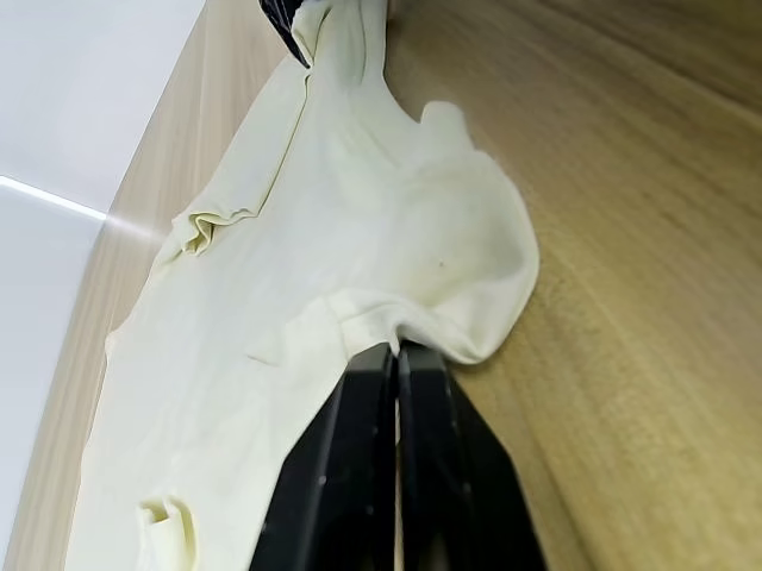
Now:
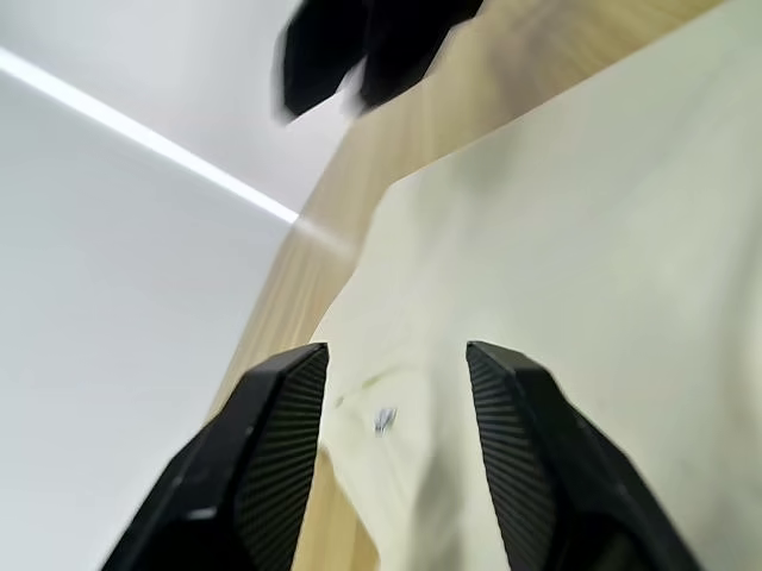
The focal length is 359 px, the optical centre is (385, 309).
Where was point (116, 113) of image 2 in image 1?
out of view
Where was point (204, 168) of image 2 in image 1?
out of view
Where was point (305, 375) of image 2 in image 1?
on the gripper
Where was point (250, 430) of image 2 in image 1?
on the gripper
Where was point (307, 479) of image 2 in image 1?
on the gripper
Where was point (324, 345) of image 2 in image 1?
moved
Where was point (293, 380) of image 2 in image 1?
on the gripper
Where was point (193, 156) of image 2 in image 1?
out of view
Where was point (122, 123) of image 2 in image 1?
out of view
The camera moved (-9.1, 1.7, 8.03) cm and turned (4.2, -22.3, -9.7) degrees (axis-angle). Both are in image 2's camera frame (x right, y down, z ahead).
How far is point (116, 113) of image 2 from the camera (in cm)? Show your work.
Same point in image 1: out of view, so can't triangulate
Depth ≈ 81.2 cm
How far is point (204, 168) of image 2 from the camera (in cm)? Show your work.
Same point in image 1: out of view, so can't triangulate
Depth ≈ 88.0 cm
